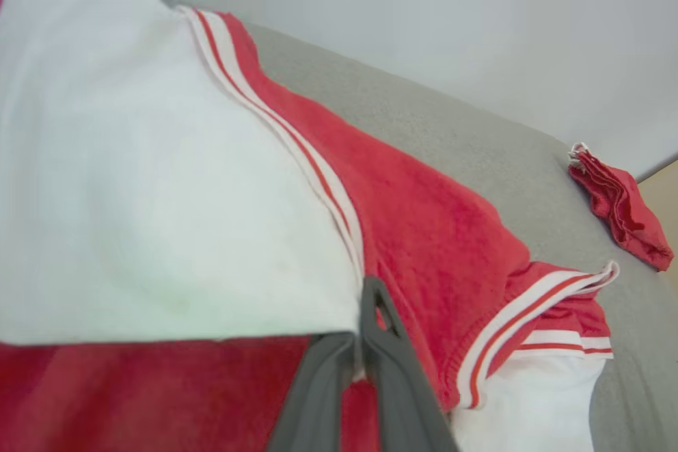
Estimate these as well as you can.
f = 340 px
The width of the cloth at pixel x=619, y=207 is 6 cm.
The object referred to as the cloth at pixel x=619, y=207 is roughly 20 cm long.
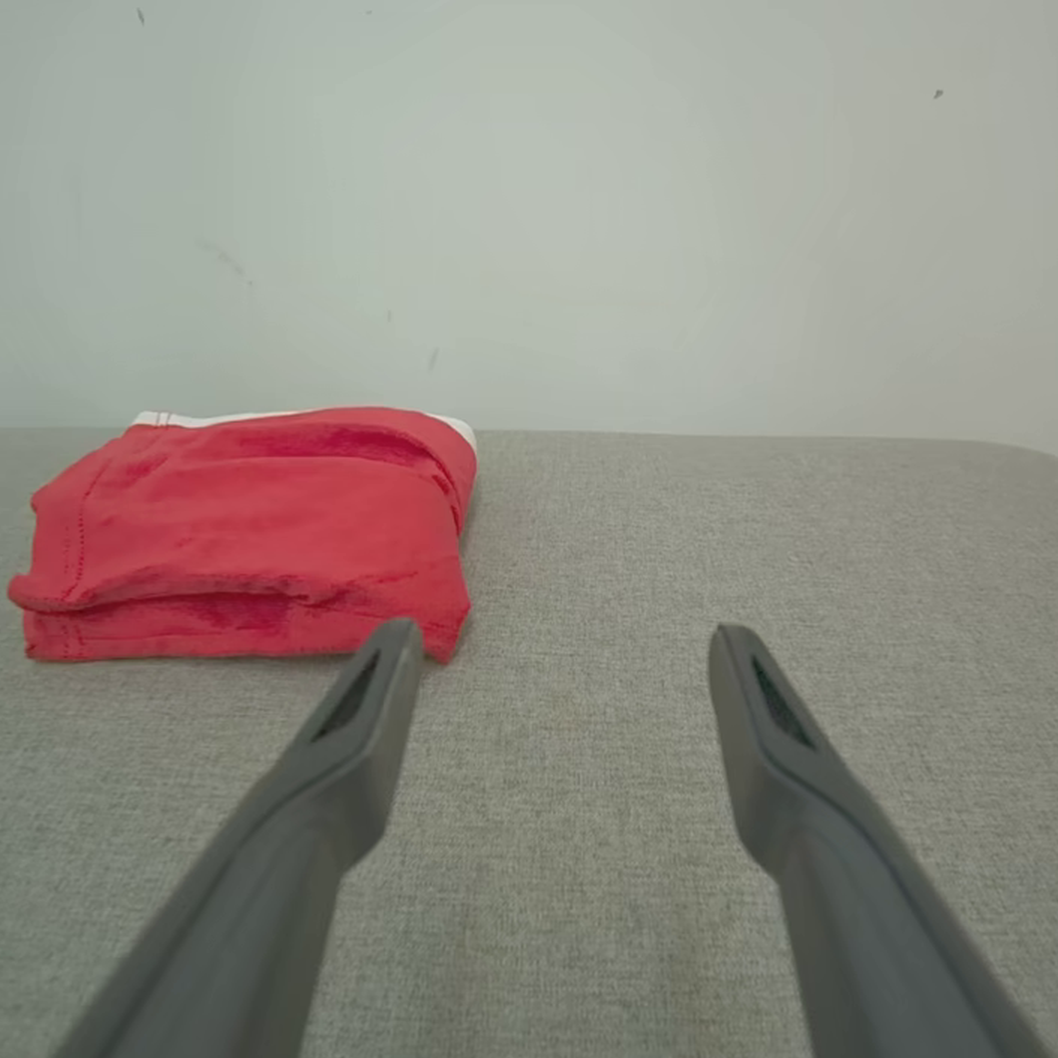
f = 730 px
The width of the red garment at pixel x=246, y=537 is 14 cm.
